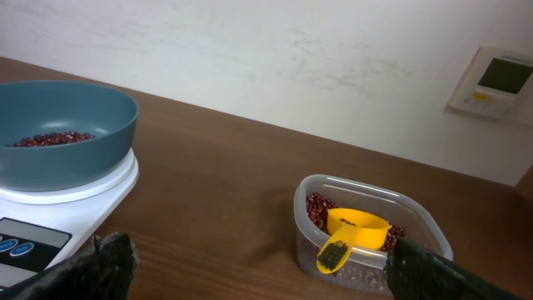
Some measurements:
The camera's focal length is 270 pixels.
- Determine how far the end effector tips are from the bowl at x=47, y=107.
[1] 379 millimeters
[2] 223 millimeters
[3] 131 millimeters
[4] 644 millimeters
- [1] 379 millimeters
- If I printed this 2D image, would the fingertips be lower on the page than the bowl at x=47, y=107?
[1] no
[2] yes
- [2] yes
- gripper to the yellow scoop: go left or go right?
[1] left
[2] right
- [2] right
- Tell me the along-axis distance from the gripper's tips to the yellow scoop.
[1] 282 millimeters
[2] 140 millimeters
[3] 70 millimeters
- [2] 140 millimeters
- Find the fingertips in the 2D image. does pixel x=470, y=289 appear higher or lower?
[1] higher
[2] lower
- [2] lower
